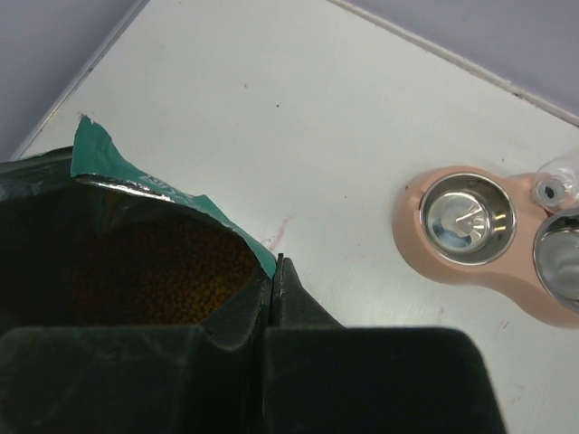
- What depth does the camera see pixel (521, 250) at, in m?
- About 0.434 m from the camera.
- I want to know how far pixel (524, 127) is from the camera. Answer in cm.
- Close to 52.4 cm.
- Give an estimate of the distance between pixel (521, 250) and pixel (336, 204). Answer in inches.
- I get 9.3 in.
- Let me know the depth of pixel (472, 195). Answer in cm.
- The camera is 46.9 cm from pixel (472, 195).
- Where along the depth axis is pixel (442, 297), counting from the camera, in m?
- It's about 0.473 m away.
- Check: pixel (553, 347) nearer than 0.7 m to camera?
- Yes
